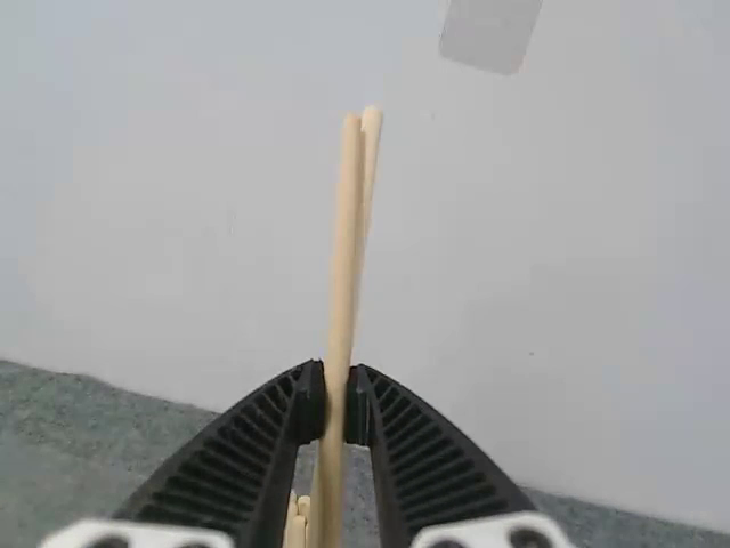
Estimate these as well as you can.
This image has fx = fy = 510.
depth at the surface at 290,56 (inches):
14.5
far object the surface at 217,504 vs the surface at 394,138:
surface at 394,138
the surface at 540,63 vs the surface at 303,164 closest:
surface at 540,63
